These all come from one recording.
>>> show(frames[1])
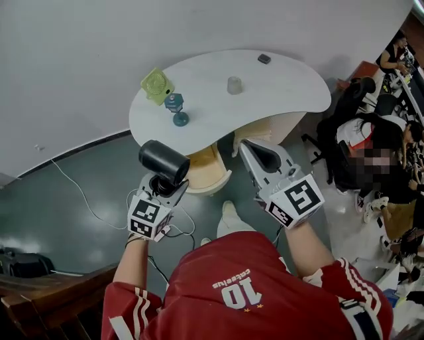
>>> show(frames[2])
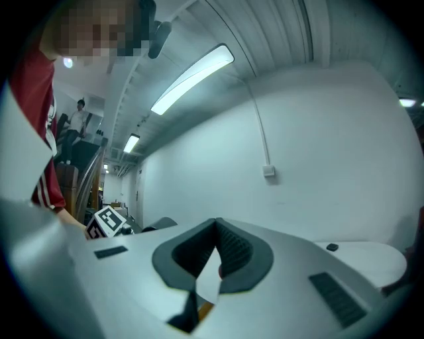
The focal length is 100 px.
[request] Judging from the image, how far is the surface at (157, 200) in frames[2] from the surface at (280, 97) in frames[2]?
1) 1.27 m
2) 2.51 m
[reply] 2
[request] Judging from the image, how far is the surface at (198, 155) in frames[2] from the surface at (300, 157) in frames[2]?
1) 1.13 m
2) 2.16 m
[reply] 1
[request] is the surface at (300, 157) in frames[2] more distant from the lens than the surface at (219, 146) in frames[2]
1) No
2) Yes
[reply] 1
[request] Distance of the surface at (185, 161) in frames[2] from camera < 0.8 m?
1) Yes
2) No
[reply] 2
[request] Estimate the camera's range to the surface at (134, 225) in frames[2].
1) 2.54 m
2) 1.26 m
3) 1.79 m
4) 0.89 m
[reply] 1
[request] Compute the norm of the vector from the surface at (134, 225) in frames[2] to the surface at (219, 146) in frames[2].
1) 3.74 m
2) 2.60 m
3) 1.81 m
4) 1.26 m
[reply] 1
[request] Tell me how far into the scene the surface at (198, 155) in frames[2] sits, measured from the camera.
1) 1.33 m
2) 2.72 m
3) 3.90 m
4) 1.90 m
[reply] 1
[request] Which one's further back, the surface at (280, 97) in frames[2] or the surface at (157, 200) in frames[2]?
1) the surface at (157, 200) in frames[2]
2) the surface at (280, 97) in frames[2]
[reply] 1
